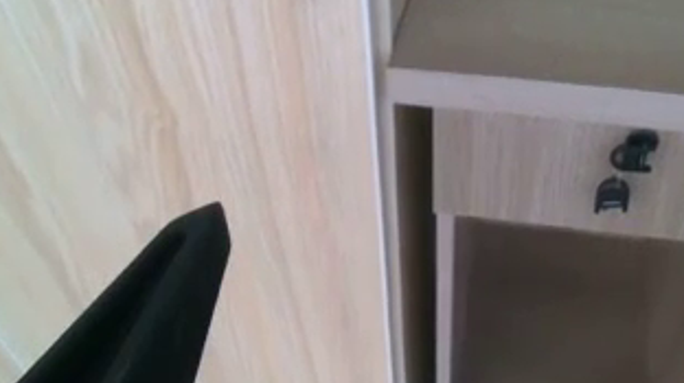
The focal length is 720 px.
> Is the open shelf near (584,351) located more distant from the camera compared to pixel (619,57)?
Yes.
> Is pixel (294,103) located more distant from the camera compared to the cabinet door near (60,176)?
No.
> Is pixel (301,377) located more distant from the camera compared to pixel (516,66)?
Yes.
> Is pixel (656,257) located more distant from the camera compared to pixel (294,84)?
Yes.
